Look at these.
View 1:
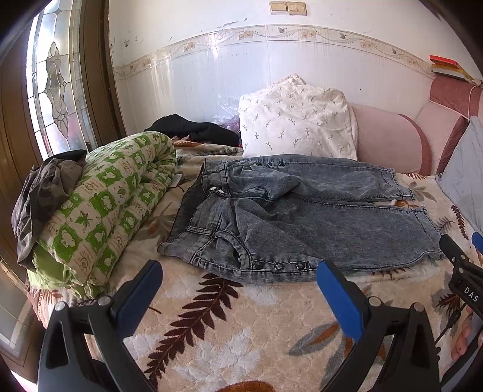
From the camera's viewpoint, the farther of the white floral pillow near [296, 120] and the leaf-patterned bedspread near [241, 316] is the white floral pillow.
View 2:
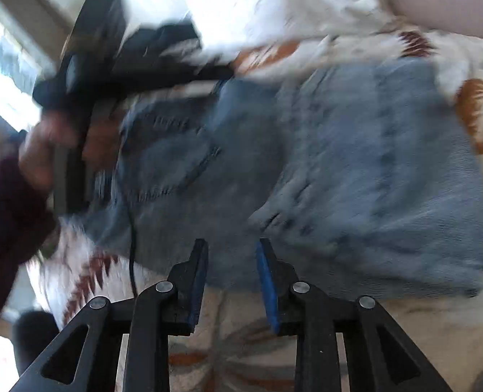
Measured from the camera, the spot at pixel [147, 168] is 8.5 inches away.
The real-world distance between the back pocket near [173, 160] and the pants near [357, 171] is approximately 6.7 inches.
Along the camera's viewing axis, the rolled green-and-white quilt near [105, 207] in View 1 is 9.5 inches out.
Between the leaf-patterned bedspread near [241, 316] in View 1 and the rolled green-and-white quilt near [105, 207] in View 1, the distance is 10.2 inches.
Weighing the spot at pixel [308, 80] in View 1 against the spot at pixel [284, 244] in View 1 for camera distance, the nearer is the spot at pixel [284, 244] in View 1.
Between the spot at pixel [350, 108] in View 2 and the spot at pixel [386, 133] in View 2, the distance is 1.7 inches.
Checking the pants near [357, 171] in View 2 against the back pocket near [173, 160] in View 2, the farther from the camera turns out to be the back pocket.
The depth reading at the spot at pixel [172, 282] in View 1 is 10.0 inches.
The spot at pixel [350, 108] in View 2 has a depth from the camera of 6.9 inches.
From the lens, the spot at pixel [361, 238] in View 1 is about 11.8 inches away.
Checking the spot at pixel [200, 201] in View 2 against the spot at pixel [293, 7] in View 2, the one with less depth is the spot at pixel [200, 201] in View 2.
